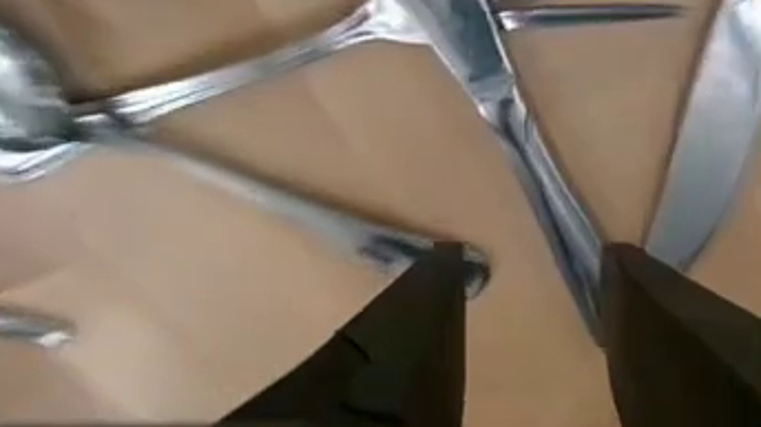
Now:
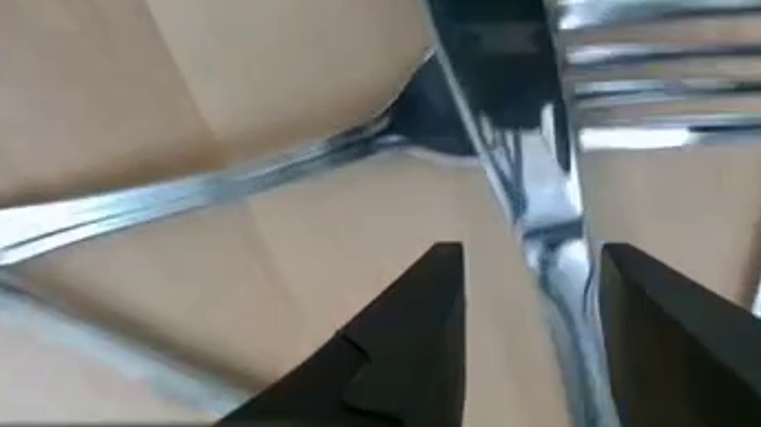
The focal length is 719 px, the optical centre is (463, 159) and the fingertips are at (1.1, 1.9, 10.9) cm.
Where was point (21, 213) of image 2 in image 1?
[149, 91]
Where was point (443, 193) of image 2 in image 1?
[423, 65]
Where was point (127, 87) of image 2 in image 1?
out of view
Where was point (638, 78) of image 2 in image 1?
out of view
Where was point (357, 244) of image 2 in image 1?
[377, 102]
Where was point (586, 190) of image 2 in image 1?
[515, 61]
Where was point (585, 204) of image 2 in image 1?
[515, 70]
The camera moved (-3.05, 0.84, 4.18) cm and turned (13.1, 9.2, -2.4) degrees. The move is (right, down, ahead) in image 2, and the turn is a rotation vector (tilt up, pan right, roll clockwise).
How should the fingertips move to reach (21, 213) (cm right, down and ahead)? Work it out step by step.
Match in image 1: (149, 91)
Lens distortion: small, but the point shifts too little to triangulate reliably
Estimated depth: about 13.1 cm
Right of the camera = (x - centre x) * depth / focal length = (21 - 463) * 13.1 / 719 = -8.1 cm
Down from the camera = (y - centre y) * depth / focal length = (213 - 159) * 13.1 / 719 = 1.0 cm
Offset = (right, down, depth) - fingertips = (-8.1, 1.0, 13.1) - (1.1, 1.9, 10.9) = (-9.2, -0.9, 2.2) cm
Between the fingers? no
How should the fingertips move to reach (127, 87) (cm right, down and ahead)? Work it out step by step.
Match in image 1: out of view, so can't triangulate
Estimated depth: about 12.4 cm
Right of the camera = (x - centre x) * depth / focal length = (127 - 463) * 12.4 / 719 = -5.8 cm
Down from the camera = (y - centre y) * depth / focal length = (87 - 159) * 12.4 / 719 = -1.2 cm
Offset = (right, down, depth) - fingertips = (-5.8, -1.2, 12.4) - (1.1, 1.9, 10.9) = (-6.9, -3.1, 1.5) cm
Between the fingers? no
